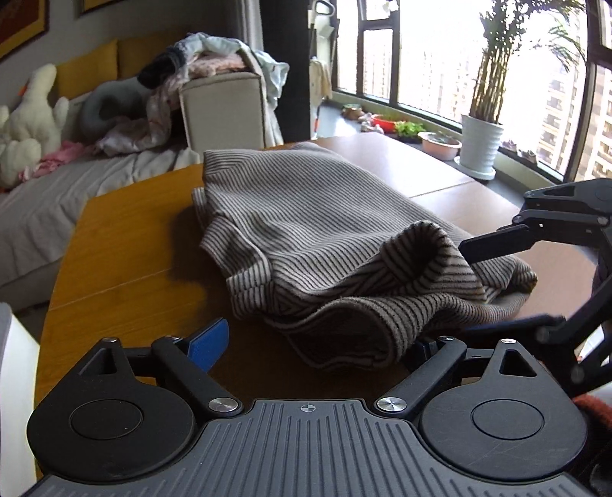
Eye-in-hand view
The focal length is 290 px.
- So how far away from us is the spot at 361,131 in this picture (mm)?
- roughly 2492 mm
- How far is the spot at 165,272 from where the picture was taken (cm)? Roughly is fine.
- roughly 24 cm
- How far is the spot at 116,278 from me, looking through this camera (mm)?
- roughly 235 mm
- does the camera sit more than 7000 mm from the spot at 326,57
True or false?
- false
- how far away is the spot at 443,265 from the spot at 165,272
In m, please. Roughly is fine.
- roughly 0.23 m
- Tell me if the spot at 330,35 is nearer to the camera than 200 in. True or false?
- true
